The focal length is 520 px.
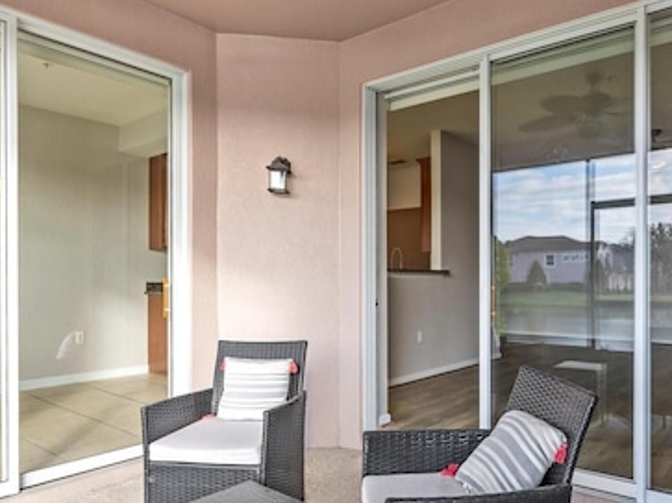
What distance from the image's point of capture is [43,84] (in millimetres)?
3541

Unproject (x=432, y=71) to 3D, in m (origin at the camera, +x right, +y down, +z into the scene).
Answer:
(0.68, -1.21, 3.56)

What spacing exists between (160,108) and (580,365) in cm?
327

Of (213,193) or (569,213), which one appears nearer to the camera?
(569,213)

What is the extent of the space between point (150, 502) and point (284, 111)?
271 cm

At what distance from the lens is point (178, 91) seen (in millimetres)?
3934

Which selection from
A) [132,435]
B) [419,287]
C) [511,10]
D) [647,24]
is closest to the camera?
[647,24]

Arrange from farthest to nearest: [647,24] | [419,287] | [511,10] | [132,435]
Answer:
[419,287]
[132,435]
[511,10]
[647,24]

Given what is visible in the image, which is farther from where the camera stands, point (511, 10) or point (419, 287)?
point (419, 287)

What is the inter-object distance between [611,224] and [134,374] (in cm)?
331

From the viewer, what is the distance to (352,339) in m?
3.89

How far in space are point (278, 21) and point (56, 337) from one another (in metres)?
2.52

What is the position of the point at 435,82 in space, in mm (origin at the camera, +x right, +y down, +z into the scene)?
(729, -1180, 3685)

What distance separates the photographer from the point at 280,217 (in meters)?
3.97

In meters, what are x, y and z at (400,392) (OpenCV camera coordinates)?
(0.68, 1.44, 5.15)

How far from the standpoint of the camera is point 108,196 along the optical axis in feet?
12.7

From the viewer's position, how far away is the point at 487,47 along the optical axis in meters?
3.15

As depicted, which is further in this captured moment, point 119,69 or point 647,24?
point 119,69

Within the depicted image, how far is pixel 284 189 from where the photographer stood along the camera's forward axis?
392 centimetres

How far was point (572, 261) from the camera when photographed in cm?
277

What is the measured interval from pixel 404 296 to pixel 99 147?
3179 mm

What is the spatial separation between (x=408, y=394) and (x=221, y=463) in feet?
10.0

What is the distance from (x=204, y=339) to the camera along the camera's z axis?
151 inches
